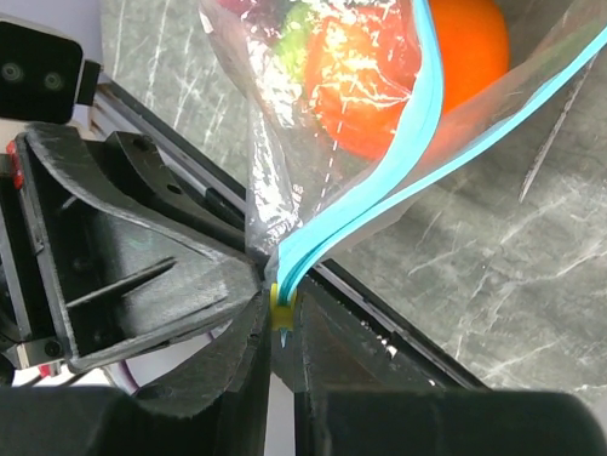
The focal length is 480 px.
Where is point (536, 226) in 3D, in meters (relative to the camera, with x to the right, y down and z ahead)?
(0.111, -0.001, 0.227)

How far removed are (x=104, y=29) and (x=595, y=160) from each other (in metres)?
0.521

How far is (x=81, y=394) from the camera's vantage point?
4.1 cm

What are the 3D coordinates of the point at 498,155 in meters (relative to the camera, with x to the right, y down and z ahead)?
(0.095, -0.035, 0.234)

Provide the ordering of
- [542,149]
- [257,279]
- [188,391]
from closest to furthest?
[188,391]
[257,279]
[542,149]

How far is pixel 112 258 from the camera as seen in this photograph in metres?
0.178

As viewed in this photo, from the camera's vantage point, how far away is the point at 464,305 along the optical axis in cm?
26.9

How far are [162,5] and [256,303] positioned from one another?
38.7 cm

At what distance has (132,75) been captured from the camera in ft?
1.687

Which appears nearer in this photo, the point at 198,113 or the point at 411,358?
the point at 411,358

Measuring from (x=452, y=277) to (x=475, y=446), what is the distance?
25.1cm

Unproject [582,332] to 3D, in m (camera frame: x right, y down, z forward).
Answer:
(0.132, 0.050, 0.222)

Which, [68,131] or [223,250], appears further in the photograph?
[68,131]

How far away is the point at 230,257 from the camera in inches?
5.97

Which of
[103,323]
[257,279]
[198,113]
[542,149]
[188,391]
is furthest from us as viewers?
[198,113]

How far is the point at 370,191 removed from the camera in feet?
0.403

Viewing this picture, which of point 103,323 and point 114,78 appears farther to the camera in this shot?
point 114,78

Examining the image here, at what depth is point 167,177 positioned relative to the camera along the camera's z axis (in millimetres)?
215

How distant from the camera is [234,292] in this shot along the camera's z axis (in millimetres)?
151

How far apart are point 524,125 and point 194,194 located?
31.5 cm

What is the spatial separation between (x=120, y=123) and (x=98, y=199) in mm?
436

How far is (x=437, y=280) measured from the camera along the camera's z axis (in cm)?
27.8
